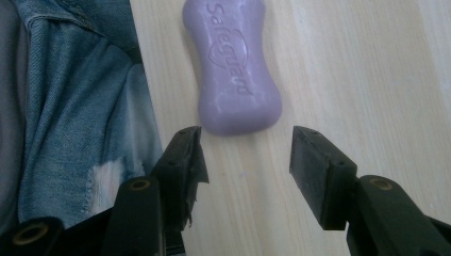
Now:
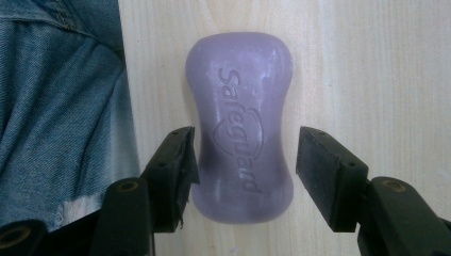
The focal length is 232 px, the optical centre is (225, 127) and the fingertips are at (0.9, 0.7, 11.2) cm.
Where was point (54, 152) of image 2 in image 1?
[82, 126]
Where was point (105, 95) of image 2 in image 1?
[120, 82]
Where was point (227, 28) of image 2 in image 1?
out of view
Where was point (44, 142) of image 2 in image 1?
[73, 120]
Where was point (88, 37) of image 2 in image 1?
[103, 37]
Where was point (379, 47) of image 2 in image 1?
out of view
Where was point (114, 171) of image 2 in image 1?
[133, 135]
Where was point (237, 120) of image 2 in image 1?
[225, 40]
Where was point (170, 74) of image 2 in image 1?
[172, 33]
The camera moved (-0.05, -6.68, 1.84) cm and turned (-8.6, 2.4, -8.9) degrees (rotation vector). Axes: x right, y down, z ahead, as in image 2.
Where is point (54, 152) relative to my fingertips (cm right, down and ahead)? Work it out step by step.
In image 1: (82, 126)
Lens distortion: small
Corrected for the turn = (82, 126) rotated by (8.6, -2.4, 8.9) degrees = (70, 66)
Disparity in y = 66 - 152 = -86 px
Pixels from centre = 66 - 127 = -61 px
Depth = (focal length * move down - pixels from centre * move ahead) / disparity = (232 * (-6.68) - (-61) * 1.84) / (-86) = (-1549.76 - (-112.24)) / (-86) = -1437.52 / (-86) = 16.7 cm
Right of the camera = (x - centre x) * depth / focal length = (54 - 225) * 16.7 / 232 = -12.3 cm
Down from the camera = (y - centre y) * depth / focal length = (152 - 127) * 16.7 / 232 = 1.8 cm
From the fingertips = (right, down, depth) - fingertips = (-12.3, 1.8, 16.7) - (0.9, 0.7, 11.2) = (-13.2, 1.1, 5.5) cm
Would closing now pinch that exact spot? no
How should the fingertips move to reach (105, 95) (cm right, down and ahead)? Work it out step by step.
In image 1: (120, 82)
Lens distortion: small
Corrected for the turn = (120, 82) rotated by (8.6, -2.4, 8.9) degrees = (114, 25)
Disparity in y = 25 - 95 = -70 px
Pixels from centre = 25 - 127 = -102 px
Depth = (focal length * move down - pixels from centre * move ahead) / disparity = (232 * (-6.68) - (-102) * 1.84) / (-70) = (-1549.76 - (-187.68)) / (-70) = -1362.08 / (-70) = 19.5 cm
Right of the camera = (x - centre x) * depth / focal length = (105 - 225) * 19.5 / 232 = -10.1 cm
Down from the camera = (y - centre y) * depth / focal length = (95 - 127) * 19.5 / 232 = -2.7 cm
From the fingertips = (right, down, depth) - fingertips = (-10.1, -2.7, 19.5) - (0.9, 0.7, 11.2) = (-11.0, -3.4, 8.3) cm
Would closing now pinch that exact spot? no
